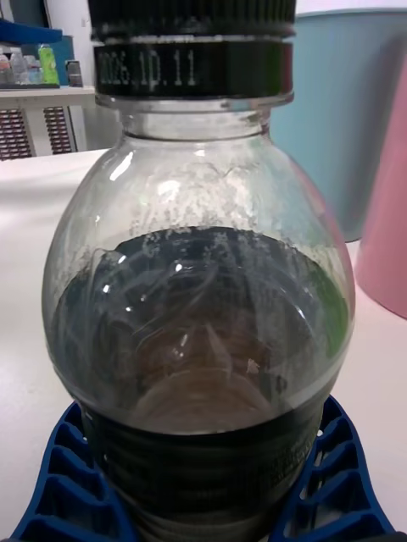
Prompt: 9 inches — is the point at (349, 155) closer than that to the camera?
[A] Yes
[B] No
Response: B

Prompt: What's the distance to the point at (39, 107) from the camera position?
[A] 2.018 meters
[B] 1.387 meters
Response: B

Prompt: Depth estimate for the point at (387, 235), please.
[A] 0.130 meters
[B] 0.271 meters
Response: B

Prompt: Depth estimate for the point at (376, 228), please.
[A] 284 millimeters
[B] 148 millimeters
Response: A

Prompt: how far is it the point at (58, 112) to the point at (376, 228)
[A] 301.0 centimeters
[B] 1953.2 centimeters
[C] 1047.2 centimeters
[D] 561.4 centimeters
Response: A

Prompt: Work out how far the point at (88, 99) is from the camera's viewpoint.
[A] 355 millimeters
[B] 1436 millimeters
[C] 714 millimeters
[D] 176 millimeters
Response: B

